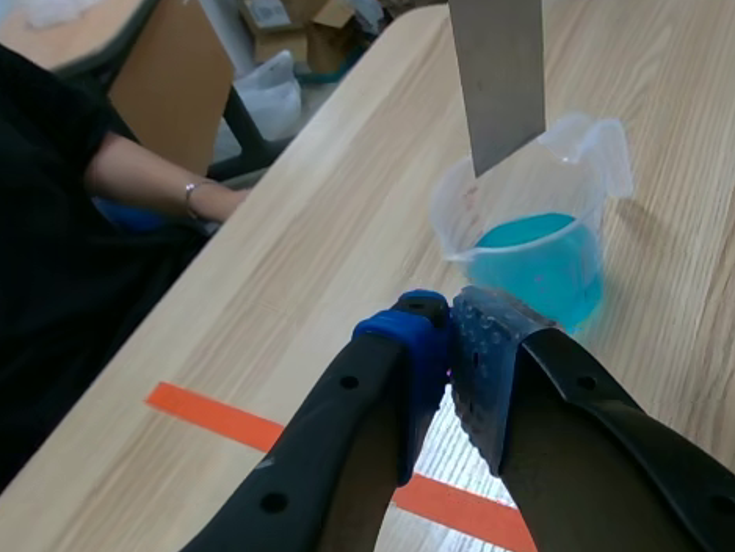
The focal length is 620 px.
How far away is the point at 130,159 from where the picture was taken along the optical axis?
851 mm

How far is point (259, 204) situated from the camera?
1.854ft

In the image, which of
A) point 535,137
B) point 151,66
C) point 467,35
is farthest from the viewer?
point 151,66

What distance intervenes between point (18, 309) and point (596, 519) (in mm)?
632

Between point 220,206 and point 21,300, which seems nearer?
point 21,300

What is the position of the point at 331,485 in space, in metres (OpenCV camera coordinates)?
(-0.004, 0.024, 0.071)

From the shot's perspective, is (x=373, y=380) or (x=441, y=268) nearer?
(x=373, y=380)

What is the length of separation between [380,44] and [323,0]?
1.62 metres

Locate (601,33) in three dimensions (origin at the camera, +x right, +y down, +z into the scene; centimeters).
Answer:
(21.2, -22.0, 55.1)

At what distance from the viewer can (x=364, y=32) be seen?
220.5 centimetres

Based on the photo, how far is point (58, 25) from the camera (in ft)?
4.24

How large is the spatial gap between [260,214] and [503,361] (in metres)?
0.47

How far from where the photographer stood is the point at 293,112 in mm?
2047

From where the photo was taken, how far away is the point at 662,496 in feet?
0.21

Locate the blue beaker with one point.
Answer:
(530, 237)

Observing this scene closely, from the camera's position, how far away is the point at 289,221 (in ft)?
1.73

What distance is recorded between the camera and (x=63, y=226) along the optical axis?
663 mm

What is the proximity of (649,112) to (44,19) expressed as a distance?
1291 millimetres
